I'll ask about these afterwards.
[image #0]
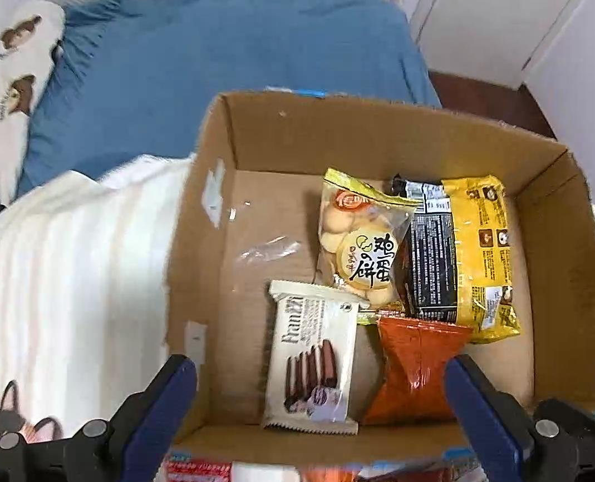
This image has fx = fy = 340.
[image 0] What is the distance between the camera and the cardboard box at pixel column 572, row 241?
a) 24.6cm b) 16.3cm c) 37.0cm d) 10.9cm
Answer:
a
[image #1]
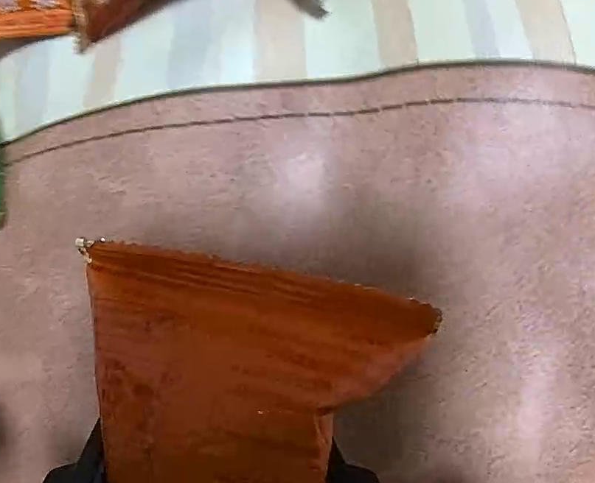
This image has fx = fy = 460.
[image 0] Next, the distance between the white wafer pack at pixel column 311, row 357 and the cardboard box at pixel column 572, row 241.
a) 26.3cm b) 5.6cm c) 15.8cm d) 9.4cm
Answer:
a
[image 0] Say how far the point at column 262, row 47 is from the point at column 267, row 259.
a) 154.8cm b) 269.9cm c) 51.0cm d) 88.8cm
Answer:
d
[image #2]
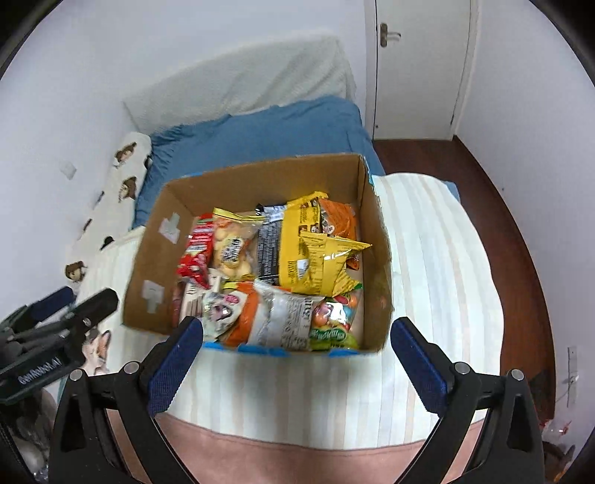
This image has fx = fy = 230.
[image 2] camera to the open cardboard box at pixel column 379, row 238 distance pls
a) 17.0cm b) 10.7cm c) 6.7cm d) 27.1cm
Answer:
d
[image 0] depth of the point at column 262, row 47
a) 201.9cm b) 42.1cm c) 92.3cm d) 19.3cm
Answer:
c
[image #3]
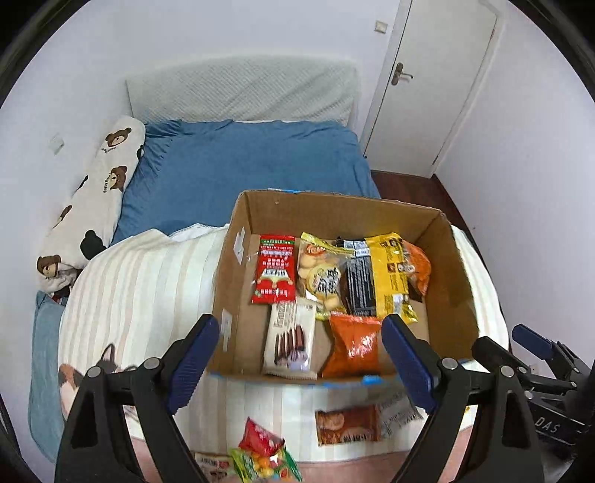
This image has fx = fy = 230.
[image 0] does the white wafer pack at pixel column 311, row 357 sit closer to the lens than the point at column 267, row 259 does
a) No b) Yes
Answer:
b
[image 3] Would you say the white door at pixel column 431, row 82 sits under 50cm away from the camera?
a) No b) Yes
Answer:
a
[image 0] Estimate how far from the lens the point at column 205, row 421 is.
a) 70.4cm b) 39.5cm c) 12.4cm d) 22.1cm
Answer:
d
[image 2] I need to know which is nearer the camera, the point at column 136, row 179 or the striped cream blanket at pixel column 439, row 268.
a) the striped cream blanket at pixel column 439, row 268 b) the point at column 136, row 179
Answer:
a
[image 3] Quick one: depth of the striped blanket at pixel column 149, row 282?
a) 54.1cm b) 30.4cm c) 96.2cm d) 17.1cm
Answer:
b
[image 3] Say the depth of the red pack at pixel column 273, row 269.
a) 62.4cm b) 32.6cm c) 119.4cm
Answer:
b
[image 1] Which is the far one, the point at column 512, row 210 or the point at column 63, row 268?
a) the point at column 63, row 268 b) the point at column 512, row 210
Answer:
a
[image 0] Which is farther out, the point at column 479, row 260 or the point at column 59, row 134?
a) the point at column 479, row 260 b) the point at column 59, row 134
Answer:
b
